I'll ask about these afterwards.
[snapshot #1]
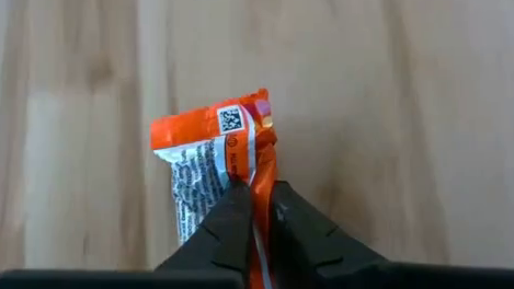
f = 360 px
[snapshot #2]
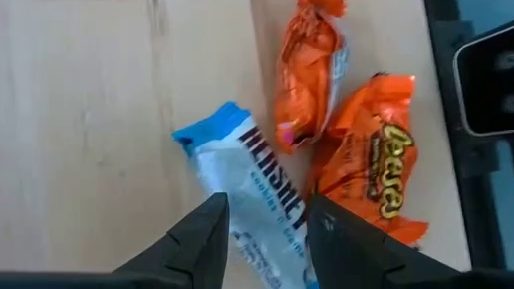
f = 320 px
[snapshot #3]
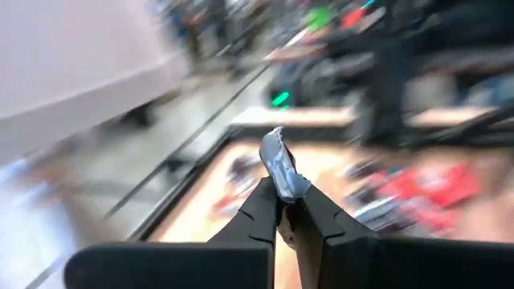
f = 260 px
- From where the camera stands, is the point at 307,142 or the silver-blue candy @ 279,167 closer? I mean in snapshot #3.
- The silver-blue candy @ 279,167 is closest.
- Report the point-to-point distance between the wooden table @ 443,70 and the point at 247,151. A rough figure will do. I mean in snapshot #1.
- Looks like 0.07 m.
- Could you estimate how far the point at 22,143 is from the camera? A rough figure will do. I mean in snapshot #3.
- About 0.10 m from the camera.
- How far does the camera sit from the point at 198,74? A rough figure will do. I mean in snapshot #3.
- 4.98 m or so.
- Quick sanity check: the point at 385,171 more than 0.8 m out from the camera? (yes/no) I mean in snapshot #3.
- no
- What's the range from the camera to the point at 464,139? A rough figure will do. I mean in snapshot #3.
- Close to 0.50 m.
